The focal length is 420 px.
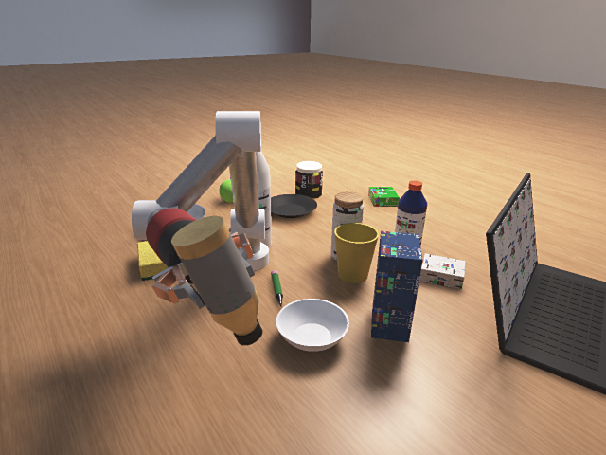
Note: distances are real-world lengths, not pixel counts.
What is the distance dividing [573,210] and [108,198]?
134.4 cm

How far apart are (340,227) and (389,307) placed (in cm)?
23.5

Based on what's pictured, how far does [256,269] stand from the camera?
891 mm

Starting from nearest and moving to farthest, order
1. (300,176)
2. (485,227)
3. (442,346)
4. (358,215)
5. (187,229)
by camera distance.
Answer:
1. (187,229)
2. (442,346)
3. (358,215)
4. (485,227)
5. (300,176)

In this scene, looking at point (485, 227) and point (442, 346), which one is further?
point (485, 227)

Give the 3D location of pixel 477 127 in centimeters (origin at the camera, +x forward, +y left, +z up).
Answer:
(209.5, -87.0, 49.8)

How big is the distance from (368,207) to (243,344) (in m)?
0.811

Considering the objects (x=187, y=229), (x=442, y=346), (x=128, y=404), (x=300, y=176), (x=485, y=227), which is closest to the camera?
(x=187, y=229)

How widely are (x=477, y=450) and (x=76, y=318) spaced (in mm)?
674

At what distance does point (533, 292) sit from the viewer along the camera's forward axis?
0.822m

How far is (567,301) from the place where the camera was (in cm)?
79.6

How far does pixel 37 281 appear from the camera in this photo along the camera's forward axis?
85.2 cm

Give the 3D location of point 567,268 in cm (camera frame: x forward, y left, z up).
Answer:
(92.4, -58.1, -9.0)

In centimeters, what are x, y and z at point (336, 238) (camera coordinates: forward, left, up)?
(83.2, -6.6, -2.2)

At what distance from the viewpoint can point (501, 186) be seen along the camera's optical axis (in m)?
1.370

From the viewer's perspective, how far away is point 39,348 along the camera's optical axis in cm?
68.3

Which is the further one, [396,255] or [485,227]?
[485,227]

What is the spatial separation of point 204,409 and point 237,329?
0.703ft

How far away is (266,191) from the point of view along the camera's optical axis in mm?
918

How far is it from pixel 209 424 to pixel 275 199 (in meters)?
0.728

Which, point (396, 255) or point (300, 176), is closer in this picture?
point (396, 255)

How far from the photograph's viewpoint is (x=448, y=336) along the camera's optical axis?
723 mm

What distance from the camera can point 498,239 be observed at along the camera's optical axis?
2.147ft
